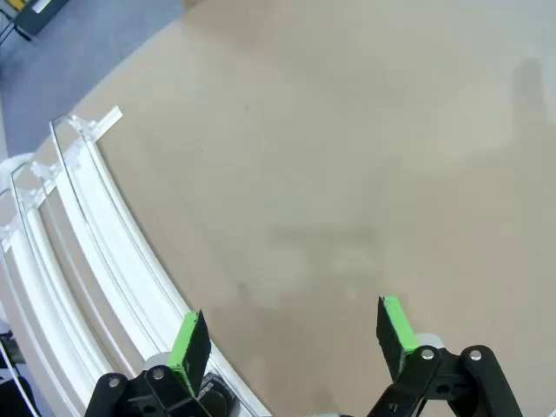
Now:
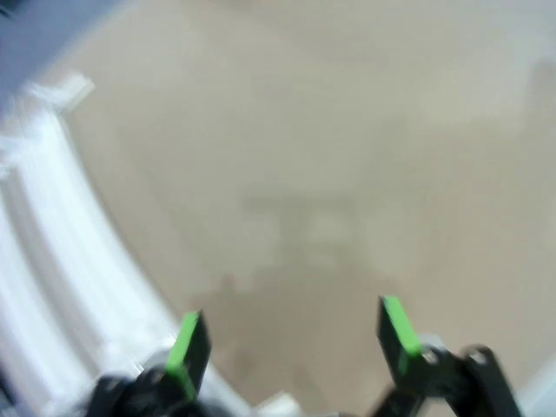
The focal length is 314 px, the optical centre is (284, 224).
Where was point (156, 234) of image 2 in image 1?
[189, 258]
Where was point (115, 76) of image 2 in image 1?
[148, 109]
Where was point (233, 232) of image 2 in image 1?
[260, 256]
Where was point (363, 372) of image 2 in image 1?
hidden
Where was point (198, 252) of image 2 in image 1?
[228, 274]
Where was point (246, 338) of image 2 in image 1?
[271, 354]
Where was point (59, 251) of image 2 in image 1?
[95, 271]
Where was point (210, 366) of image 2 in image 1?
[237, 380]
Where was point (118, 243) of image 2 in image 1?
[153, 265]
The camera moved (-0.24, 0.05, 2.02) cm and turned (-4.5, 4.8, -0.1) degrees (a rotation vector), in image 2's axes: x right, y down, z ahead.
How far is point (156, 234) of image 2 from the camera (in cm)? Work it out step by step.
In image 1: (189, 258)
Lens distortion: too large to triangulate
Estimated depth ≈ 23.5 cm
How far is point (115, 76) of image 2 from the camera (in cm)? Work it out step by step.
In image 1: (148, 109)
Lens distortion: too large to triangulate
Estimated depth ≈ 24.4 cm
